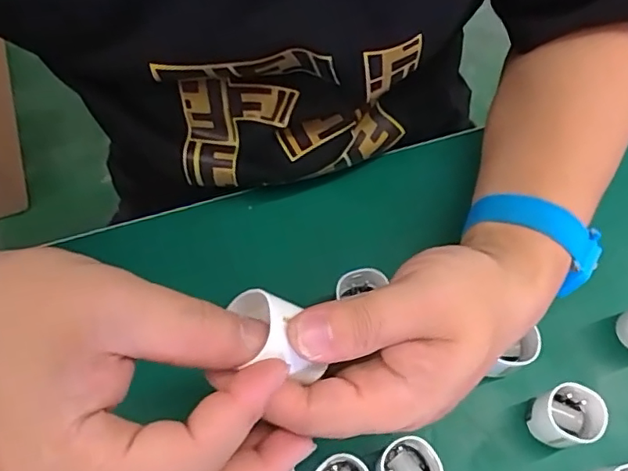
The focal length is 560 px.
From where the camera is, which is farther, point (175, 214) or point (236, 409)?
point (175, 214)

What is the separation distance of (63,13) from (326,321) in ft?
0.721

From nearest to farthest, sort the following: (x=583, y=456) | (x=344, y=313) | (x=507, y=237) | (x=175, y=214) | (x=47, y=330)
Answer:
1. (x=47, y=330)
2. (x=344, y=313)
3. (x=507, y=237)
4. (x=583, y=456)
5. (x=175, y=214)

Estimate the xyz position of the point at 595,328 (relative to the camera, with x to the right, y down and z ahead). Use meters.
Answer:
(0.176, 0.058, 0.336)

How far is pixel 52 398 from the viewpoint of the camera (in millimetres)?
167

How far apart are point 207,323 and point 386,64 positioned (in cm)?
16.4

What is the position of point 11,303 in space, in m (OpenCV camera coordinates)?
(-0.092, 0.021, 0.179)

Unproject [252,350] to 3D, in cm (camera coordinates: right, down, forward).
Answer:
(-2.2, 4.2, 20.4)

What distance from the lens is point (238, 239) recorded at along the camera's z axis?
0.367m

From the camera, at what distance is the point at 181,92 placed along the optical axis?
34.1 cm

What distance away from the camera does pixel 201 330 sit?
7.62 inches

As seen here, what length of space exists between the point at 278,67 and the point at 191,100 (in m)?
0.068

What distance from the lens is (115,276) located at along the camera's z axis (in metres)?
0.190

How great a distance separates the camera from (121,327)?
18.3cm

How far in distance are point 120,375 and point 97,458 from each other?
27mm

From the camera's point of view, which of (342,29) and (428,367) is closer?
(428,367)

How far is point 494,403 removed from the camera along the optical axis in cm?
31.6

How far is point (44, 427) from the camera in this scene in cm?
16.4

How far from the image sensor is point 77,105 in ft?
4.519

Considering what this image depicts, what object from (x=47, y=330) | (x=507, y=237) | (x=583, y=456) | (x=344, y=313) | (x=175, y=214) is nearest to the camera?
(x=47, y=330)

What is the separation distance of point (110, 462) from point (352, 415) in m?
0.085

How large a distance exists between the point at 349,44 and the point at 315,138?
0.078 metres

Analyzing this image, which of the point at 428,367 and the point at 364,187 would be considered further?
the point at 364,187
